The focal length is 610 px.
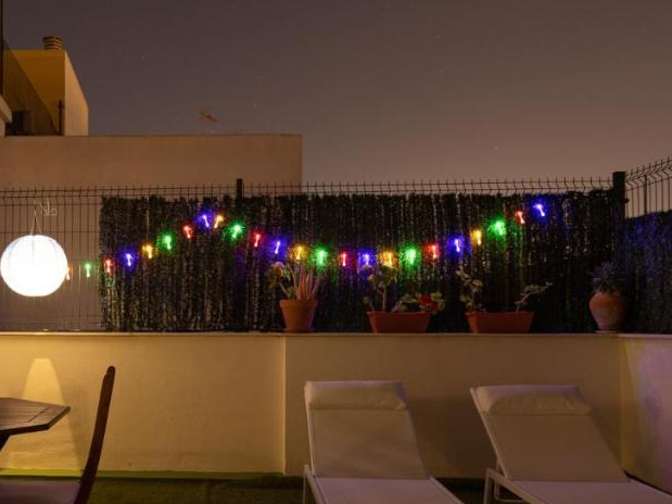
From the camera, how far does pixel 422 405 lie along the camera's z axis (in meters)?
5.23

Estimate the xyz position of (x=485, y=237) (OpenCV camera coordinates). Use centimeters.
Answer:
(137, -10, 651)

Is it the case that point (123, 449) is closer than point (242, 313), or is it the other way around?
point (123, 449)

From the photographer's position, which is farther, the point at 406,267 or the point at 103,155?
the point at 103,155

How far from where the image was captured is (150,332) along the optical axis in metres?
5.03

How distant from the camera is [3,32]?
1171cm

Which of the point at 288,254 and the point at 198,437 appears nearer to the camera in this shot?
the point at 198,437

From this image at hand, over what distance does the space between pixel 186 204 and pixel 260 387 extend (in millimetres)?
2245

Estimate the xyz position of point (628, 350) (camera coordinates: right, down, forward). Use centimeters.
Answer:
(228, 85, 558)

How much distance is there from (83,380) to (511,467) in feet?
10.9

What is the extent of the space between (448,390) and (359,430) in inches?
57.5

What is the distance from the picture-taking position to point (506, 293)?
6424mm

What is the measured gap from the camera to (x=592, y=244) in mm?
6540

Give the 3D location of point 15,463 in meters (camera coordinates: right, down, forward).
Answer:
(-2.71, 1.79, 4.60)

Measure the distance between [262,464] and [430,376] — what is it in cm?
158

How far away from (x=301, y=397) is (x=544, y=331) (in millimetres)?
2681

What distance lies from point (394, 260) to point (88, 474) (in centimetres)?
430

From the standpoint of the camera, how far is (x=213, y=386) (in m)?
5.06

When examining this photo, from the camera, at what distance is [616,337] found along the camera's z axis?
5658 millimetres

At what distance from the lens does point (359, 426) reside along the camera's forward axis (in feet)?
13.3

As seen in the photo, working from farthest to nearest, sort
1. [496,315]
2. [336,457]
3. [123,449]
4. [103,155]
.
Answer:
[103,155] > [496,315] > [123,449] > [336,457]

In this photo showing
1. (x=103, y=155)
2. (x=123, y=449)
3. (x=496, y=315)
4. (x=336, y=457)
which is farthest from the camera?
(x=103, y=155)

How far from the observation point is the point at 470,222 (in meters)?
6.54
